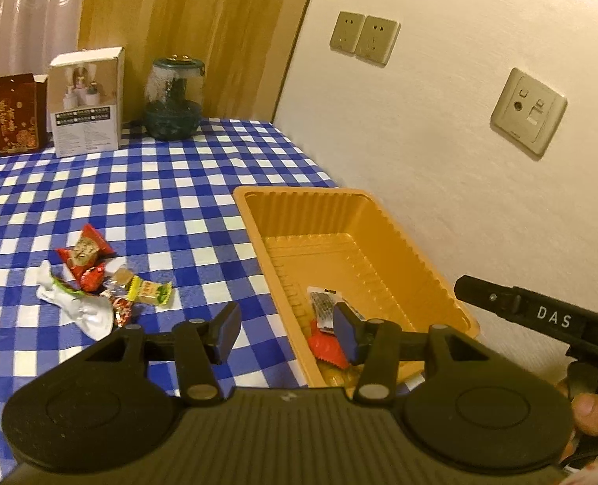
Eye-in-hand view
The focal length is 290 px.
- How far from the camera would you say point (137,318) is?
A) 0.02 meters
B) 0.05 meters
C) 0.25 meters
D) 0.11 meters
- C)
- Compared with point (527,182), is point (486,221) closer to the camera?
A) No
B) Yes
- A)
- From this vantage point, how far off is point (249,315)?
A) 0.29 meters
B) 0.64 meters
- A)
